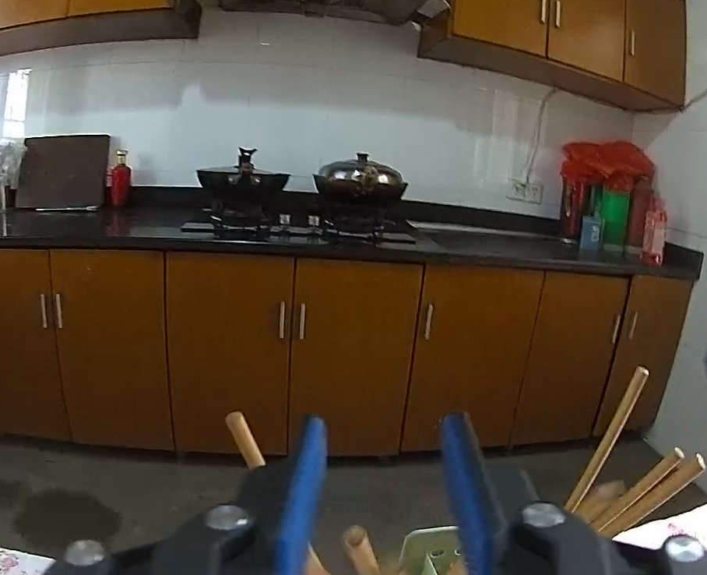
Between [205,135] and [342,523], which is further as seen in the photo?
[205,135]

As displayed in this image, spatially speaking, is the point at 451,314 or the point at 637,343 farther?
the point at 637,343

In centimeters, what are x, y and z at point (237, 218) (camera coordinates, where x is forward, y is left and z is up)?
(151.4, 37.9, 22.5)

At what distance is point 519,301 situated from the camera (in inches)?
58.35

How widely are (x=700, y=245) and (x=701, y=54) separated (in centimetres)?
84.8

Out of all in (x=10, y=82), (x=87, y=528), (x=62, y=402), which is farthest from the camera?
(x=10, y=82)

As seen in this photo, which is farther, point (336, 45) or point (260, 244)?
point (336, 45)

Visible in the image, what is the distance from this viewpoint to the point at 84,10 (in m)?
1.221

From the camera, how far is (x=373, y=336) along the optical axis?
56.56 inches

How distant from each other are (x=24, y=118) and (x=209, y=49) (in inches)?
34.13

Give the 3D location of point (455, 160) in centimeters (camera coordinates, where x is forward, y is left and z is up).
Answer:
(191.8, -42.1, 53.1)

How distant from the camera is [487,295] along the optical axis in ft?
4.789

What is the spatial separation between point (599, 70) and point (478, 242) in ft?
2.805

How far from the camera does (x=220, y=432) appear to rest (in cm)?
144.4

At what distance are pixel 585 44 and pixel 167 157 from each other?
1672 mm

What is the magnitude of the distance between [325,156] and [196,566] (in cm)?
186.3

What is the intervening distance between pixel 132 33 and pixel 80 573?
193.5 centimetres

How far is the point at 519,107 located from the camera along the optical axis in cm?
190.0

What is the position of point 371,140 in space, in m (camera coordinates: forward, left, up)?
(1.850, -0.065, 0.587)

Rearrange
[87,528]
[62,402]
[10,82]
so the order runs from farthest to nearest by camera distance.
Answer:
[10,82] > [62,402] > [87,528]

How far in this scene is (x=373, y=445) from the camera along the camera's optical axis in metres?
1.540

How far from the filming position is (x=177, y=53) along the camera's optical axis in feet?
5.413

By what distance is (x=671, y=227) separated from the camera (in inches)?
68.62
